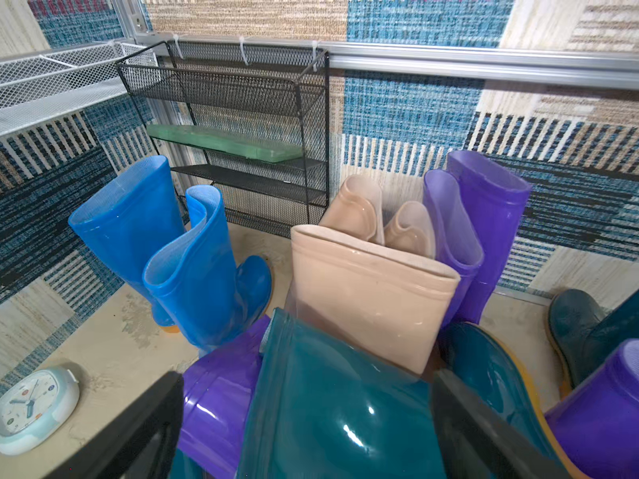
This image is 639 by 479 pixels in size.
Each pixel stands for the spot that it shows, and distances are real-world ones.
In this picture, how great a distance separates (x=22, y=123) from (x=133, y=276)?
228 mm

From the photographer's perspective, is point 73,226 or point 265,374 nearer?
point 265,374

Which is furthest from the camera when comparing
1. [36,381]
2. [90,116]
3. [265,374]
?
[90,116]

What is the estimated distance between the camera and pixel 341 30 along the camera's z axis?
0.42m

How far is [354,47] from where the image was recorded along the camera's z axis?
40.8 cm

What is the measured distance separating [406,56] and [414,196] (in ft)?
0.81

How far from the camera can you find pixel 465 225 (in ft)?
0.99

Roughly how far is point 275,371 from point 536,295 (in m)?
0.63

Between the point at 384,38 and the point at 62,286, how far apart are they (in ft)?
2.34

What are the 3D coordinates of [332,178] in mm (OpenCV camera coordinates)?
(26, -127, 602)

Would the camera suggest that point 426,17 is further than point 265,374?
Yes

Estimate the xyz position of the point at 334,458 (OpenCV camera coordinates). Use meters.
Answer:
(0.009, 0.126, 0.167)

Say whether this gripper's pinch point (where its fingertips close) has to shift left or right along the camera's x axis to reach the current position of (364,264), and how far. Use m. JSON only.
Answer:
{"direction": "right", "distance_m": 0.046}

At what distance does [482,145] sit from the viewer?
0.47 meters

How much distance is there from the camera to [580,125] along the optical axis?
1.350 ft

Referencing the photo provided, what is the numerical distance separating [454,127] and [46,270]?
30.16 inches

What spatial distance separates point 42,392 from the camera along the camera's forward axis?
0.40 meters

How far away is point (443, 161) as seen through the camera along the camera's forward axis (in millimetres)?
505

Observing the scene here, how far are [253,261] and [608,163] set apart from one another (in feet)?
2.02

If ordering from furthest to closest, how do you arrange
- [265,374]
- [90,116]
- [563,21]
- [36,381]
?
[90,116]
[36,381]
[563,21]
[265,374]

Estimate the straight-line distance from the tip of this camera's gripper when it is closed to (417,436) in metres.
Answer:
0.15

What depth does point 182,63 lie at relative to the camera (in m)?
0.51

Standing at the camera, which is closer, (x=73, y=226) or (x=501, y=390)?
(x=501, y=390)

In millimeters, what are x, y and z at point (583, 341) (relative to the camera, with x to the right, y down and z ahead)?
(396, 144, 425)

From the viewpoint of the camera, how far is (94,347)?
18.83 inches

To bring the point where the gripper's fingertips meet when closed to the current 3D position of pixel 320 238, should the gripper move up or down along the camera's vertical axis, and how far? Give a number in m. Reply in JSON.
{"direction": "up", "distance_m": 0.051}

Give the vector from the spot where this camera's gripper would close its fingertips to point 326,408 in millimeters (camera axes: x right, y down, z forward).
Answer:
(8, 57, 89)
